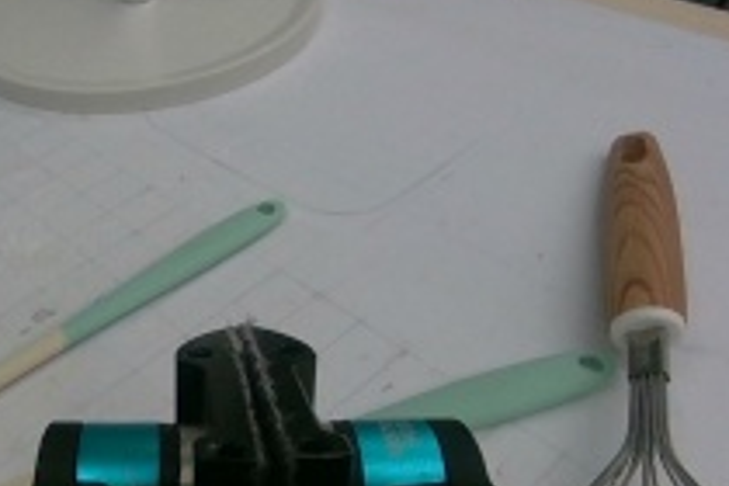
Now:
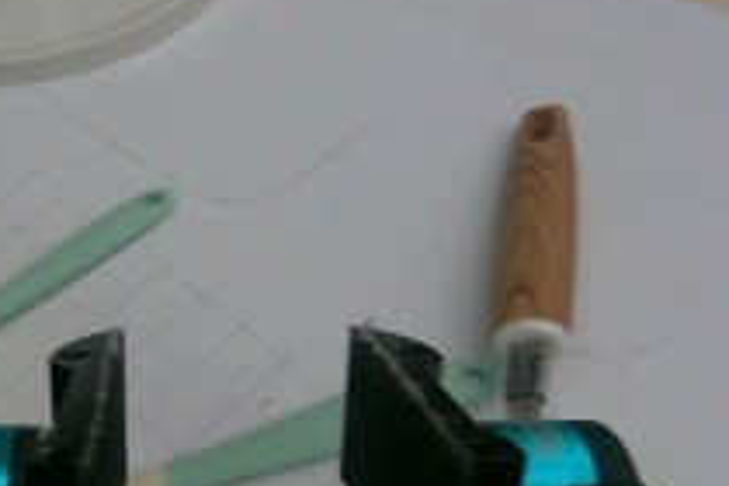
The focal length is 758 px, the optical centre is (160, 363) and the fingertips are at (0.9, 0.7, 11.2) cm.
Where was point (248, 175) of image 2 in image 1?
[352, 191]
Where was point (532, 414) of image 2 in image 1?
[659, 391]
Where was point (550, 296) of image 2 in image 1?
[665, 289]
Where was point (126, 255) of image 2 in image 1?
[242, 257]
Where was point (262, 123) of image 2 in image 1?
[361, 147]
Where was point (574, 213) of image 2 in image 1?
[676, 222]
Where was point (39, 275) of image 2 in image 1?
[164, 272]
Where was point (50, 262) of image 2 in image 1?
[173, 260]
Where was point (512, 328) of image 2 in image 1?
[629, 316]
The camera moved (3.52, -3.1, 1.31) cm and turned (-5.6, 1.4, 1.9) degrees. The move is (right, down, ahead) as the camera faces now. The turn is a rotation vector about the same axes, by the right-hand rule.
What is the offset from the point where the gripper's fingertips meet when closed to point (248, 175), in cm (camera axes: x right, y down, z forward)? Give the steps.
Match in image 1: (352, 191)
Lens distortion: small
Without the rotation = (352, 191) rotated by (5.6, -1.4, -1.9) degrees = (330, 106)
Parallax in x = 330 - 248 = 82 px
Pixels from centre = 330 - 160 = 170 px
Depth = (focal length * move right - pixels from centre * move ahead) / parallax = (758 * 3.52 - 170 * 1.31) / 82 = (2668.16 - 222.7) / 82 = 2445.46 / 82 = 29.8 cm
Right of the camera = (x - centre x) * depth / focal length = (248 - 160) * 29.8 / 758 = 3.5 cm
Down from the camera = (y - centre y) * depth / focal length = (175 - 363) * 29.8 / 758 = -7.4 cm
From the fingertips = (right, down, depth) - fingertips = (3.5, -7.4, 29.8) - (0.9, 0.7, 11.2) = (2.6, -8.1, 18.6) cm
Between the fingers? no
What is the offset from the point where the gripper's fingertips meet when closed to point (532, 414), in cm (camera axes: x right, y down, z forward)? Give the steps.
Match in image 1: (659, 391)
Lens distortion: small
Without the rotation = (659, 391) rotated by (5.6, -1.4, -1.9) degrees = (633, 301)
Parallax in y = 301 - 414 = -113 px
Pixels from centre = 301 - 363 = -62 px
Depth = (focal length * move down - pixels from centre * move ahead) / parallax = (758 * (-3.1) - (-62) * 1.31) / (-113) = (-2349.8 - (-81.22)) / (-113) = -2268.58 / (-113) = 20.1 cm
Right of the camera = (x - centre x) * depth / focal length = (532 - 160) * 20.1 / 758 = 9.9 cm
Down from the camera = (y - centre y) * depth / focal length = (414 - 363) * 20.1 / 758 = 1.4 cm
From the fingertips = (right, down, depth) - fingertips = (9.9, 1.4, 20.1) - (0.9, 0.7, 11.2) = (9.0, 0.7, 8.9) cm
Between the fingers? no
